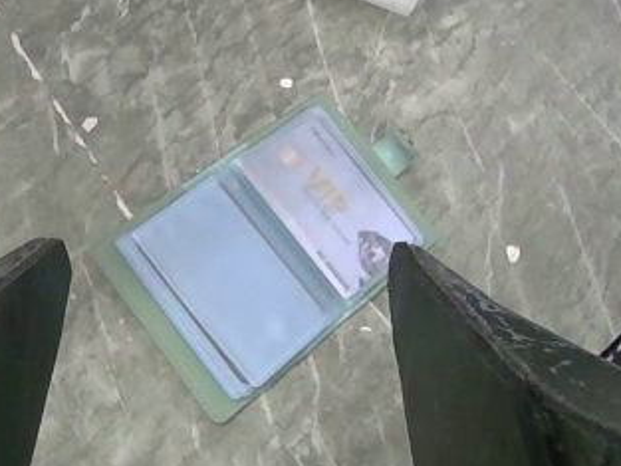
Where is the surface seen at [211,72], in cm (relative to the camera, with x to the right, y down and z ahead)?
(-5.4, -8.8, 41.8)

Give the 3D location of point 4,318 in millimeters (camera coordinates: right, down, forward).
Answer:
(-47, 13, 119)

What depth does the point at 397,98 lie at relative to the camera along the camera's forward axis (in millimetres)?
455

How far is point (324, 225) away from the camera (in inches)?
15.90

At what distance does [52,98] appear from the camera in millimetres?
384

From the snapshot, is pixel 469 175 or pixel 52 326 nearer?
pixel 52 326

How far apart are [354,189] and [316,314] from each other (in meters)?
0.071

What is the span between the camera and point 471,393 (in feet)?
0.357

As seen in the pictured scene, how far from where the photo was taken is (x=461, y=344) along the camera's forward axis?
0.376 ft

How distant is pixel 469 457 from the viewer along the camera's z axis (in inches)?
4.27

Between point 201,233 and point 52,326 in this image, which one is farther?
point 201,233

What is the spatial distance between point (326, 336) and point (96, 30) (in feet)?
0.658

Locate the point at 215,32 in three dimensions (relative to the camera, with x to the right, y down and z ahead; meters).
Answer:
(-0.053, -0.112, 0.426)

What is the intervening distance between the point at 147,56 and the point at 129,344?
0.503ft

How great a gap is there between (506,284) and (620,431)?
0.380 meters

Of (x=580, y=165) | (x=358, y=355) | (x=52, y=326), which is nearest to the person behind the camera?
(x=52, y=326)

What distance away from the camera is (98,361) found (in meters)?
0.358

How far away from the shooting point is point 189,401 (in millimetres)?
367

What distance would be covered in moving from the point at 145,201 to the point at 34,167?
0.057 m

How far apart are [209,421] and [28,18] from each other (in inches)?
8.86

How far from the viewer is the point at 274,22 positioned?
0.441m

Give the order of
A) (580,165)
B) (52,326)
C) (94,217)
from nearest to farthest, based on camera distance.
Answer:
1. (52,326)
2. (94,217)
3. (580,165)

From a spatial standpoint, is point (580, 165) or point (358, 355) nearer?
point (358, 355)
